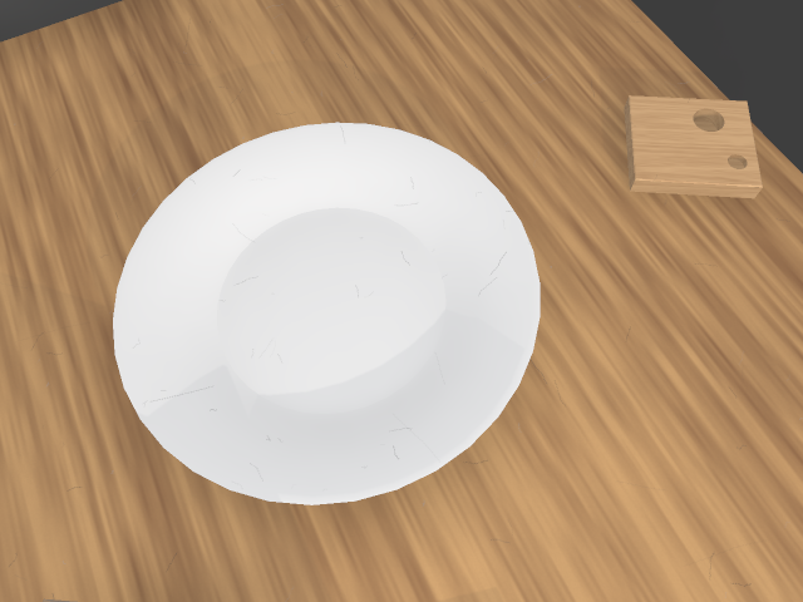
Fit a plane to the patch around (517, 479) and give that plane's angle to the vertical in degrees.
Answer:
90°
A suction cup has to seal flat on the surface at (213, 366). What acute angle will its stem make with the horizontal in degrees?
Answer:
67°
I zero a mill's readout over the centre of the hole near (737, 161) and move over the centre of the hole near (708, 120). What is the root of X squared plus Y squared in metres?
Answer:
0.03 m
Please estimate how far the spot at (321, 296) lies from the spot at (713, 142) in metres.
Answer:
0.21 m
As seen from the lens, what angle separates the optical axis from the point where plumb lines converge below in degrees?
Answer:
27°
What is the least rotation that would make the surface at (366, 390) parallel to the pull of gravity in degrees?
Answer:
90°
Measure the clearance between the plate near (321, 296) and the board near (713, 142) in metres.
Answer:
0.07 m
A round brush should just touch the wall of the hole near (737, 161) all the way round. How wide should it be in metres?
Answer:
0.01 m
